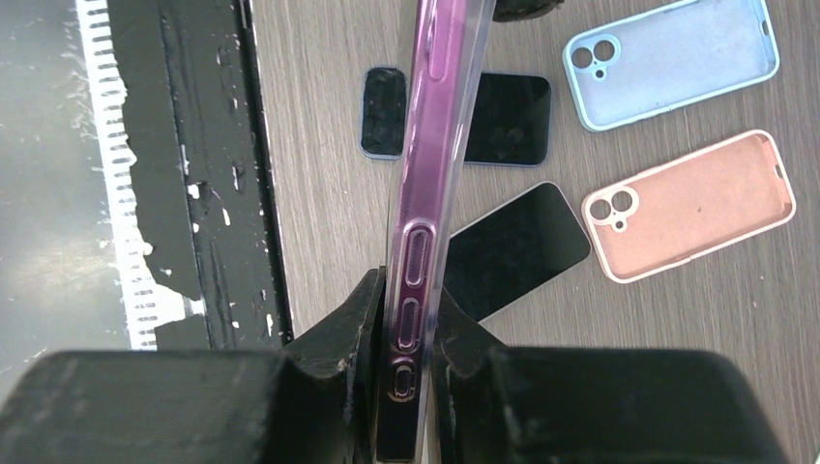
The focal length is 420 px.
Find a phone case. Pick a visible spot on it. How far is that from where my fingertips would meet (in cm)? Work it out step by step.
Where the fingertips would meet: at (403, 280), depth ≈ 14.9 cm
Phone case: at (676, 55), depth ≈ 32.0 cm
Forward = object depth - fingertip depth = 32.0 - 14.9 = 17.1 cm
Right of the fingertips ≈ 20.7 cm
Down from the fingertips ≈ -15.4 cm
Total distance = sqrt(forward^2 + right^2 + down^2) = sqrt(17.1^2 + 20.7^2 + (-15.4)^2) = 31.0 cm
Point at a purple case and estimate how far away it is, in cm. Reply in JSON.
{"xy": [451, 19], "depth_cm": 7.1}
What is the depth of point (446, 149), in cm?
7.6
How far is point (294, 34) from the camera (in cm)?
33.4
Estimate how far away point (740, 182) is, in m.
0.323
